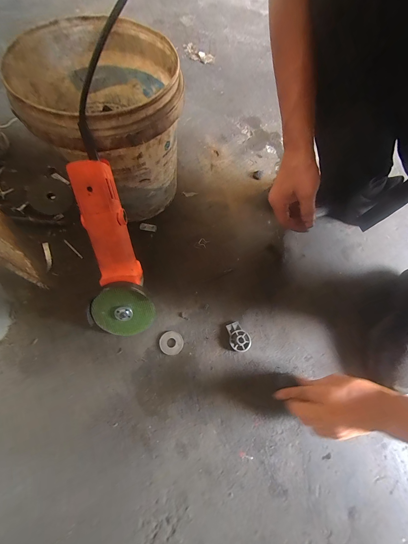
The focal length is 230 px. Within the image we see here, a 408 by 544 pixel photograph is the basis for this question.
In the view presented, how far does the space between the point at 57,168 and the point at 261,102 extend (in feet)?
2.090

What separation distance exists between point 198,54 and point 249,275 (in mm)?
848

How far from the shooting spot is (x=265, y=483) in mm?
365

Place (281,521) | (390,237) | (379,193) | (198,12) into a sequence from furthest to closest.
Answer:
1. (198,12)
2. (390,237)
3. (379,193)
4. (281,521)

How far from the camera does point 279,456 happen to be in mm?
378

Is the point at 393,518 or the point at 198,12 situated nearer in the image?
the point at 393,518

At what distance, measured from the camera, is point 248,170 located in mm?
624

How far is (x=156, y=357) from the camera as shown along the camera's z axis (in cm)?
42.2

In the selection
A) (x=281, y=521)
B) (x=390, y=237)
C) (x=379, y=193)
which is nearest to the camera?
(x=281, y=521)

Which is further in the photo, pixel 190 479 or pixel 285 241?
pixel 285 241

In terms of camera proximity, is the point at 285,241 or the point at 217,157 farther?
the point at 217,157

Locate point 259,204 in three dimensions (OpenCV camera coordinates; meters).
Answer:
(0.138, -0.167, 0.576)

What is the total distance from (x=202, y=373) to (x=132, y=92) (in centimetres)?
58.3

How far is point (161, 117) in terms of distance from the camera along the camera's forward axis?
0.342 m

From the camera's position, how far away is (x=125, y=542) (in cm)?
33.3

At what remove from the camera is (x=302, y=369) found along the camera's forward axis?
1.405 feet

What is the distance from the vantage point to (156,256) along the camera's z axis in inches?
20.02

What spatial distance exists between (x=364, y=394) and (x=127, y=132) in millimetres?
493

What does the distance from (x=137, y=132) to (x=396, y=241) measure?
1.993 ft

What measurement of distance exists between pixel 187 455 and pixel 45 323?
33.7 cm

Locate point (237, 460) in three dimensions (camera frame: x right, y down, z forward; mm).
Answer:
(53, 303, 373)

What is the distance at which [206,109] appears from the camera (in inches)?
28.36

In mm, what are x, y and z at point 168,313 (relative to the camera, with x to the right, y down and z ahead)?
(-69, 81, 454)
